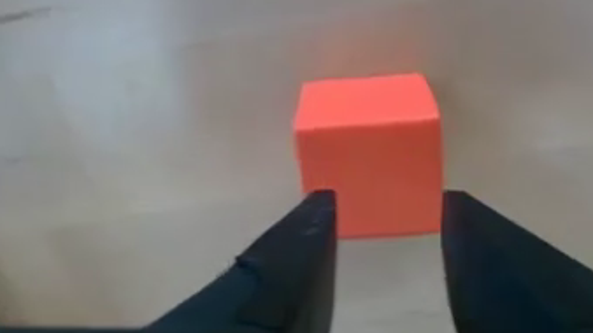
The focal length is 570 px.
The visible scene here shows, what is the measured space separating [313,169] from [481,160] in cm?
5.5

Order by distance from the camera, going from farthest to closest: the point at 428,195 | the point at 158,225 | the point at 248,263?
the point at 158,225
the point at 428,195
the point at 248,263

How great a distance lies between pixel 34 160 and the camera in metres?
0.159

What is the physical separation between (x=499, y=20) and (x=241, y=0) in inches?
2.46

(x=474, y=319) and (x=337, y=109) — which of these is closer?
(x=474, y=319)

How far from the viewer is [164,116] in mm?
150

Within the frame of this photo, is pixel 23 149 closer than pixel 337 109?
No

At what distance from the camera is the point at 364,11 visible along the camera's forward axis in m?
0.134

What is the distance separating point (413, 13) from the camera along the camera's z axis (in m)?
0.133

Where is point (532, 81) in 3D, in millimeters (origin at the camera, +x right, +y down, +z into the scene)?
(59, -21, 137)

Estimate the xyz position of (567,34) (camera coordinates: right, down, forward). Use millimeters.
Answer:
(66, -32, 131)

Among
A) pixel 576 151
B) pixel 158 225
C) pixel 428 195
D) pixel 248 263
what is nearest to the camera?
pixel 248 263

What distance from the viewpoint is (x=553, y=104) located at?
5.46 inches

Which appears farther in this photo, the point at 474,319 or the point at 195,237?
the point at 195,237

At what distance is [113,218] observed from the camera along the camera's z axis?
16.5 centimetres

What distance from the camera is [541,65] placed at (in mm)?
135

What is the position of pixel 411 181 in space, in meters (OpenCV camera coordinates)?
(0.024, 0.003, 0.115)

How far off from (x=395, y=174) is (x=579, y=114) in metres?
0.060

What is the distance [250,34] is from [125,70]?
0.033 meters

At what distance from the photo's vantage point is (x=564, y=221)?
153 mm

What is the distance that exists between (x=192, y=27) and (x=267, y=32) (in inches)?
0.73

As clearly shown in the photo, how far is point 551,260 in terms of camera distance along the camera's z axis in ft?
0.247
